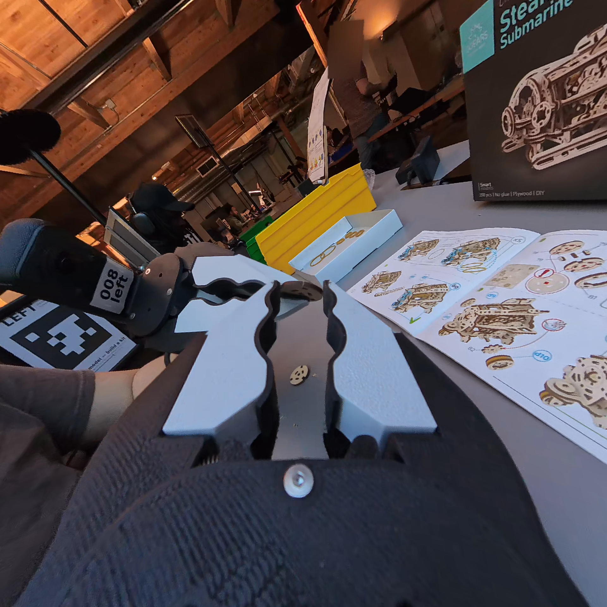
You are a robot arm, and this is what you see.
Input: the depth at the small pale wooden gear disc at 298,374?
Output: Approximately 0.278 m
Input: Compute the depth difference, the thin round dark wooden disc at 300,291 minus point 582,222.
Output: Approximately -0.050 m
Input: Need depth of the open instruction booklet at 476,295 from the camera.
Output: Approximately 0.210 m
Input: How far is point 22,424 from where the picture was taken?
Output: Approximately 0.289 m
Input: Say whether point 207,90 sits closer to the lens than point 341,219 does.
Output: No
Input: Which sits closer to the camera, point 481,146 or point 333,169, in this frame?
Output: Point 481,146
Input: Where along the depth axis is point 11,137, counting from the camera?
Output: Approximately 1.315 m
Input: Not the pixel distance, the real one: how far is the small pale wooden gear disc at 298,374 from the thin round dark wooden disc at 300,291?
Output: Approximately 0.150 m
